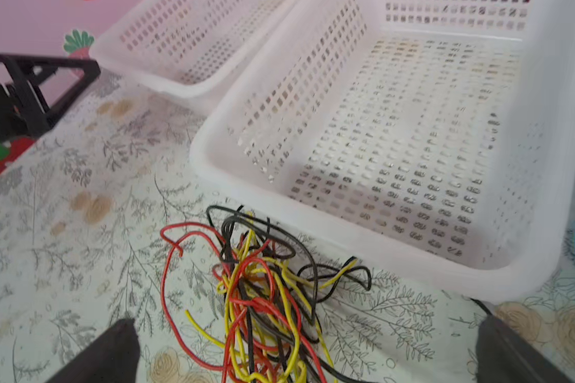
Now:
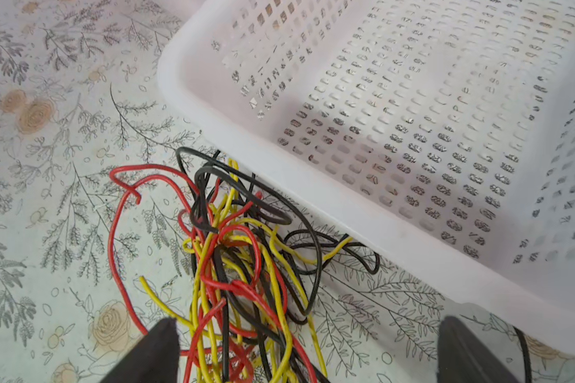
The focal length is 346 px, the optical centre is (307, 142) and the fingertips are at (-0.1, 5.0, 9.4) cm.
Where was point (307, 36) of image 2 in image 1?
[301, 113]
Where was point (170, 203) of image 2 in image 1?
[205, 261]
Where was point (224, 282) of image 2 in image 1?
[246, 299]
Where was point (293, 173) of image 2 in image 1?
[301, 216]
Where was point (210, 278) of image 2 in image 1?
[236, 298]
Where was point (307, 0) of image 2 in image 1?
[297, 86]
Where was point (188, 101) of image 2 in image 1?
[214, 174]
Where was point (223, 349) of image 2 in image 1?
[249, 355]
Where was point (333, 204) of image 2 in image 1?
[334, 234]
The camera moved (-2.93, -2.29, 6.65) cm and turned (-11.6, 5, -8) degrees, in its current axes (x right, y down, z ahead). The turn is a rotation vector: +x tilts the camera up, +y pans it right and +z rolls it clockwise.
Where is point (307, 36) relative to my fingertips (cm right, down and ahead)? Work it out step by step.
In image 1: (301, 113)
Lens distortion: small
With the camera's turn undone = (301, 113) rotated by (11.6, -5, 8) degrees = (279, 37)
Disparity in x = 279 - 307 = -28 px
Pixels from centre = 279 - 307 = -28 px
Depth = (focal length · move right - pixels from centre · move ahead) / disparity = (346 · (-2.93) - (-28) · 6.65) / (-28) = (-1013.78 - (-186.2)) / (-28) = -827.58 / (-28) = 29.6 cm
Right of the camera ≈ 0.0 cm
Down from the camera ≈ -8.6 cm
Offset = (right, down, depth) - fingertips = (0.0, -8.6, 29.6) - (-0.1, 5.0, 9.4) = (0.1, -13.6, 20.2) cm
Is that point where the fingertips would close? no
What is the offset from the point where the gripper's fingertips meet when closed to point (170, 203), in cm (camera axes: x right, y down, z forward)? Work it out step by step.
In image 1: (205, 261)
Lens distortion: small, but non-square pixels can throw off triangulation
Depth ≈ 28.1 cm
Right of the camera ≈ -11.2 cm
Down from the camera ≈ 4.6 cm
Offset = (right, down, depth) - fingertips = (-11.2, 4.6, 28.1) - (-0.1, 5.0, 9.4) = (-11.1, -0.4, 18.7) cm
Is that point where the fingertips would close? no
